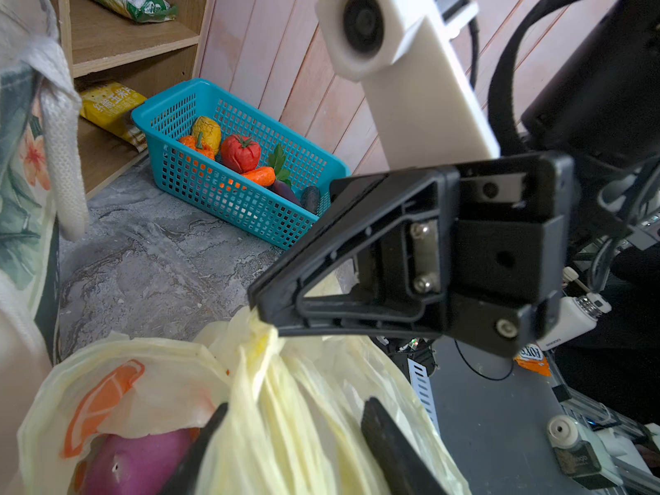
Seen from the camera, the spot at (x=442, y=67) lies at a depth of 108 millimetres.
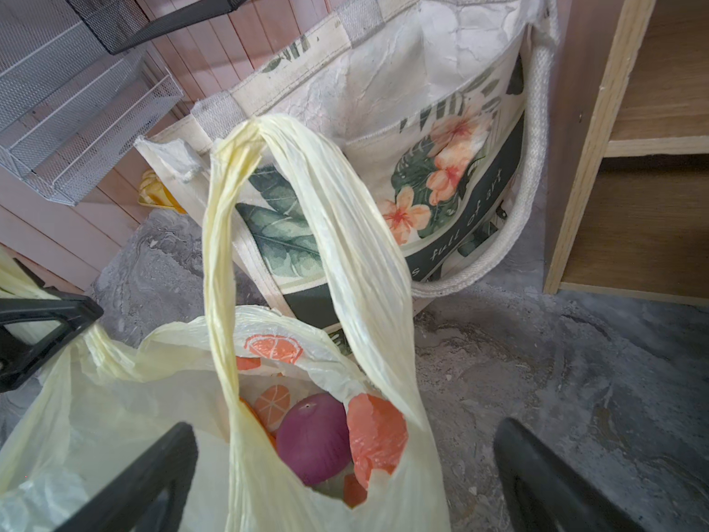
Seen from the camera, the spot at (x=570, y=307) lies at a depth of 312 millimetres.
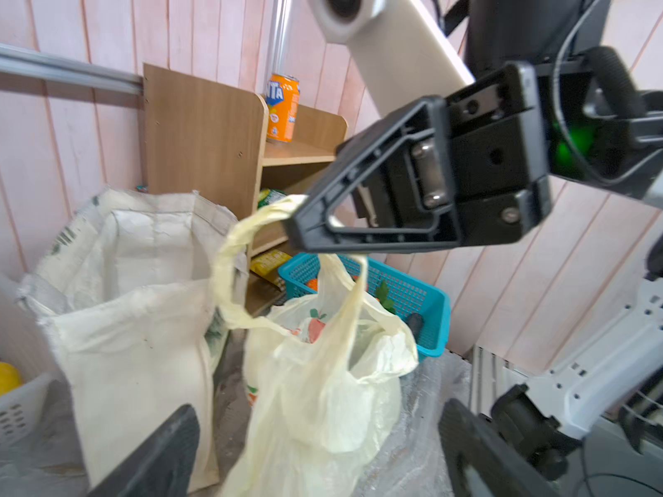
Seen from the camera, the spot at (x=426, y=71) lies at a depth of 140 millimetres.
